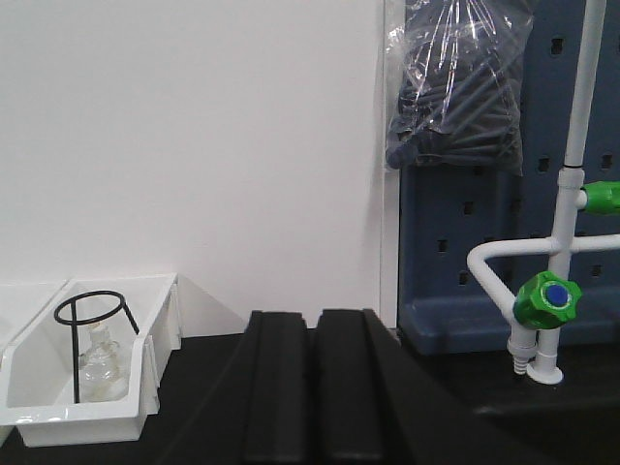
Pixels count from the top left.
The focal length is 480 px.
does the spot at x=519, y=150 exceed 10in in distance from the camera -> Yes
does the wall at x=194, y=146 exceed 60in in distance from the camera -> No
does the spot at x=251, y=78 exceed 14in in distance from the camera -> Yes
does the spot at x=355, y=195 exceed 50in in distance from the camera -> No
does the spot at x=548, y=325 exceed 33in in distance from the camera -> No
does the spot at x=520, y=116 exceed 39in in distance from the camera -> No
